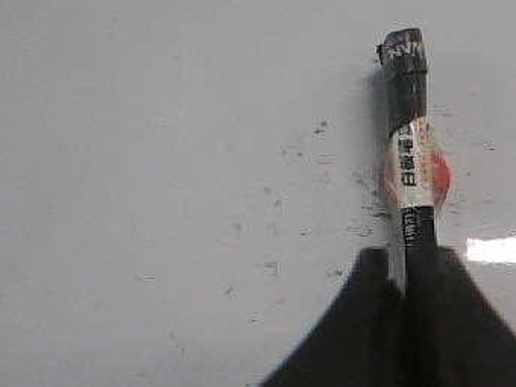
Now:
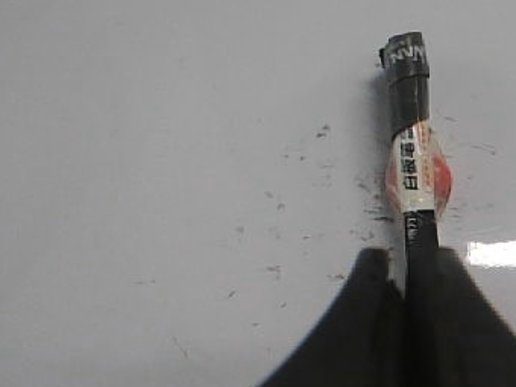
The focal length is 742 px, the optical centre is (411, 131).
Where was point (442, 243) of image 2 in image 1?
[441, 241]
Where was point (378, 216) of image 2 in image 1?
[376, 212]
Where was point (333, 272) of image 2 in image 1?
[330, 268]
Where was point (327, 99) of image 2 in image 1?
[325, 95]
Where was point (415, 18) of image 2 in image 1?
[413, 14]
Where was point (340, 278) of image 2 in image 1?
[338, 275]
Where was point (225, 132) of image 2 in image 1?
[223, 128]
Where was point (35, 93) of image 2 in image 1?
[33, 89]
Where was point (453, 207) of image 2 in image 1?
[451, 203]
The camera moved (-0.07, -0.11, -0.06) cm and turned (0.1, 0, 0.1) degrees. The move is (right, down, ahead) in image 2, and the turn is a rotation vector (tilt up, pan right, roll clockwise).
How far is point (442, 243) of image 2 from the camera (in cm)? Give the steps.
Match in image 1: (441, 241)
Lens distortion: small
With the camera's turn undone = (441, 241) rotated by (-0.1, 0, -0.1) degrees = (441, 242)
Disparity in x = 441 - 442 = -1 px, too small to triangulate
Depth ≈ 33.7 cm
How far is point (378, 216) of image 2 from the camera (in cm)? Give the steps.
Match in image 1: (376, 212)
Lens distortion: small
With the camera's turn undone = (376, 212) rotated by (-0.1, 0, -0.1) degrees = (376, 213)
Disparity in y = 213 - 216 = -3 px, too small to triangulate
Depth ≈ 34.0 cm
